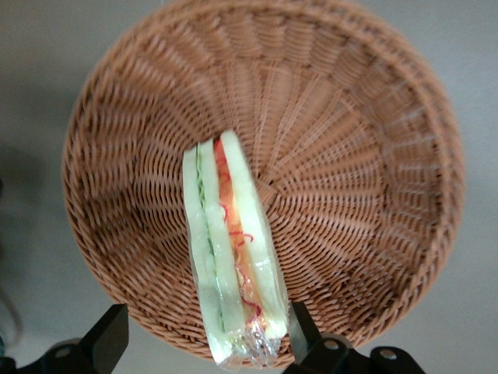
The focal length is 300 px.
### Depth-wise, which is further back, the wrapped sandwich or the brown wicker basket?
brown wicker basket

